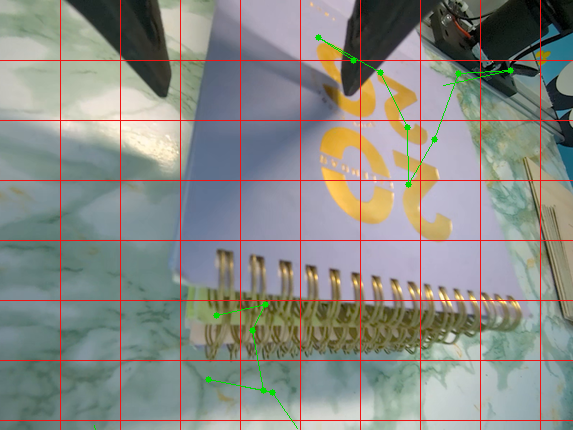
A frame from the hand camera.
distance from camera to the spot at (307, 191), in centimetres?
8.2 centimetres
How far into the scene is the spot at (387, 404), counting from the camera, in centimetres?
15.4 centimetres
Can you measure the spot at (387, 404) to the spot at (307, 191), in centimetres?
14.8 centimetres
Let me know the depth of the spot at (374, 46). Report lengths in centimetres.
8.1 centimetres
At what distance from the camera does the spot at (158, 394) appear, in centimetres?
9.5 centimetres
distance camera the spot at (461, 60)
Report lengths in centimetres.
35.1 centimetres
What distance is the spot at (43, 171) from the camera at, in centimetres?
9.2 centimetres
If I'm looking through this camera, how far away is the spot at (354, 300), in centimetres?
7.7 centimetres
